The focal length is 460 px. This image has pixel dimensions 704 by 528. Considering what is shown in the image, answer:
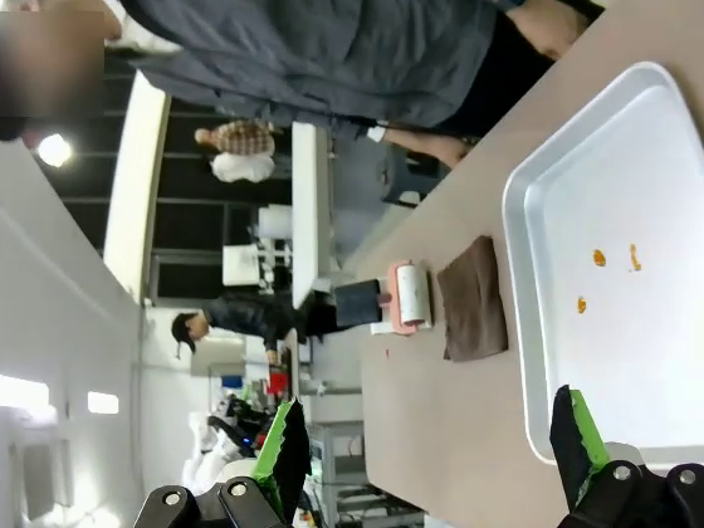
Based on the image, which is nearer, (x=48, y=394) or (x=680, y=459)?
(x=680, y=459)

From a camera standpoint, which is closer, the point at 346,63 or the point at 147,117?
the point at 346,63

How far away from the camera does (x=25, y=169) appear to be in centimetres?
236.7

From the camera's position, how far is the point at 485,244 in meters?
0.640

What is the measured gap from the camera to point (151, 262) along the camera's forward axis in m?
6.094

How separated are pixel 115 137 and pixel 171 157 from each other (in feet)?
3.078

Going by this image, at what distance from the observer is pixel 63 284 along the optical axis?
313.4cm

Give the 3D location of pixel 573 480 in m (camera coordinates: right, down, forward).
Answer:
(0.053, 0.051, 0.091)

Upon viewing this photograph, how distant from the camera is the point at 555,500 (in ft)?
1.477

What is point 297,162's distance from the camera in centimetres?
254.1

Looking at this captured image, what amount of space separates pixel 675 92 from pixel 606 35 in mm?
131

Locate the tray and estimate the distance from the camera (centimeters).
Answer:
[684,374], 31.0 centimeters

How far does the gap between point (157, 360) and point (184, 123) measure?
361.7 cm

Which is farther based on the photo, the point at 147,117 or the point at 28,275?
the point at 147,117

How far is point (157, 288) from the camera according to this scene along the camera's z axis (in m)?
6.063

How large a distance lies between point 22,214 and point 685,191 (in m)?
3.141

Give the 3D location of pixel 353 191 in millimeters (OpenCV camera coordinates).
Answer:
(20, -677, 4255)

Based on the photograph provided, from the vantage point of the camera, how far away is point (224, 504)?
8.5 cm
